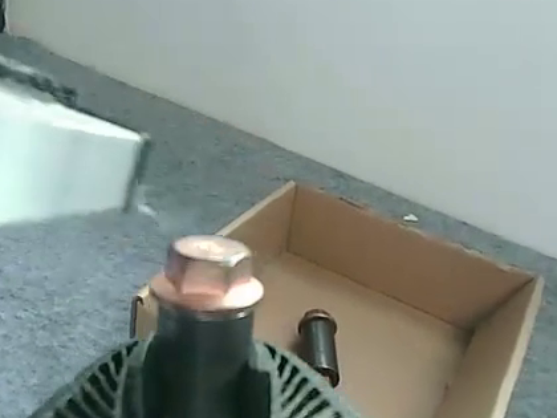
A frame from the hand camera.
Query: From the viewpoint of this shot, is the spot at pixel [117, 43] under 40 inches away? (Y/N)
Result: Y
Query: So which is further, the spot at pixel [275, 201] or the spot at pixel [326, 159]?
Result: the spot at pixel [326, 159]
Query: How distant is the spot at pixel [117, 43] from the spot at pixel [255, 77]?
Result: roughly 6.8 inches
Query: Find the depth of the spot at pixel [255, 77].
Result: roughly 21.3 inches
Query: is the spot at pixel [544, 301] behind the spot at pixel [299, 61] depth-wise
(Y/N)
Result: N
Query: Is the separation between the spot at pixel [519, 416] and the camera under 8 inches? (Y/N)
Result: N
